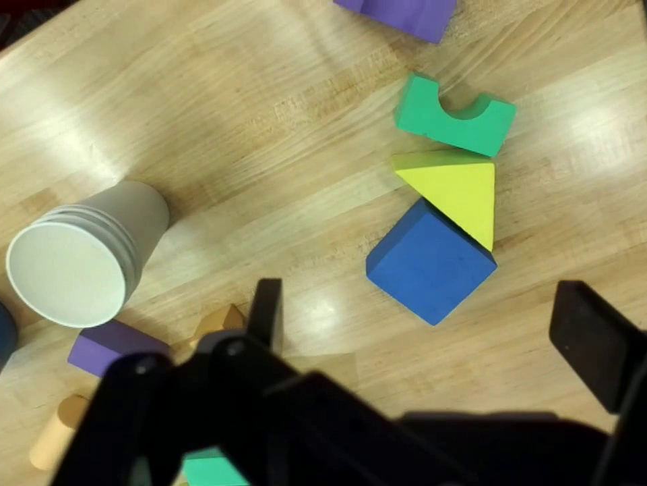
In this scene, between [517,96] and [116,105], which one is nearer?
[517,96]

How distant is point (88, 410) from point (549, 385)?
482mm

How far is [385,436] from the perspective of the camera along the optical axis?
0.080 m

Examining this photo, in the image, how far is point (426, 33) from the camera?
0.321 metres

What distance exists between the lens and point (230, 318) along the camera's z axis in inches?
17.76

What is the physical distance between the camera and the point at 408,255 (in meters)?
0.389

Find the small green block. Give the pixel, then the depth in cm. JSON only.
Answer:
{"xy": [452, 131], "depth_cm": 34.6}

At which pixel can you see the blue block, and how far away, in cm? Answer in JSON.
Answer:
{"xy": [432, 266], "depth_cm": 39.2}

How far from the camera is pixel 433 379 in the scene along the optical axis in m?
0.488

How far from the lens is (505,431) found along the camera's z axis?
9.0 cm

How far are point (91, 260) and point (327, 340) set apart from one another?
0.234 m

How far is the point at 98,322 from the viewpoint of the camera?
341 mm

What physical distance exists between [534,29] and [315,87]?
0.161 meters

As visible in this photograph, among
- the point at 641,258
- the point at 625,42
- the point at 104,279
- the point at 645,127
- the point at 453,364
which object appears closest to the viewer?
the point at 104,279

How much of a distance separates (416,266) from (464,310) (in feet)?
0.299

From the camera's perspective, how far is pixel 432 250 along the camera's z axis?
0.385 metres

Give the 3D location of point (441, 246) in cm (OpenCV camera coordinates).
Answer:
(9.2, 0.3, 38.3)

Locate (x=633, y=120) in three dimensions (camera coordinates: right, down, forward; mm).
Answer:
(233, -92, 370)

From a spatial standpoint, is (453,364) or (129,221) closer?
(129,221)

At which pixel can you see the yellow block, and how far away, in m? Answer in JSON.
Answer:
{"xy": [461, 192], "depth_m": 0.363}
